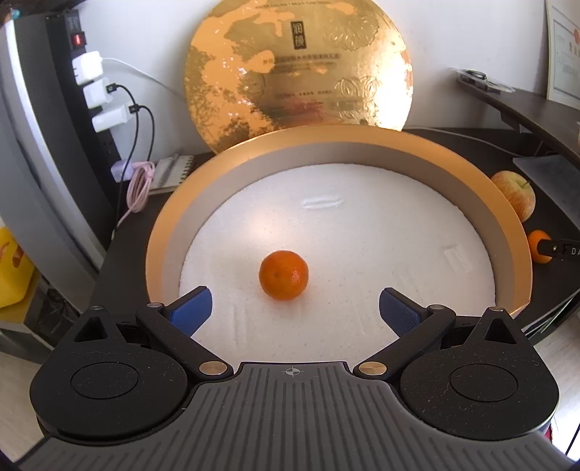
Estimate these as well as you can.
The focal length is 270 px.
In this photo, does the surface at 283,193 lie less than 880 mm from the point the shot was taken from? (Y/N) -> Y
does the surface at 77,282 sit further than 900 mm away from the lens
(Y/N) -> N
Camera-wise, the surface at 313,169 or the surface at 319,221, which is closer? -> The surface at 319,221
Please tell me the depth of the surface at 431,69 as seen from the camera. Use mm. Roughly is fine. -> Approx. 439 mm
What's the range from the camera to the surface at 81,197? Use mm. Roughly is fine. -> Approx. 346 mm
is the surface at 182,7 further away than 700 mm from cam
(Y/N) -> N
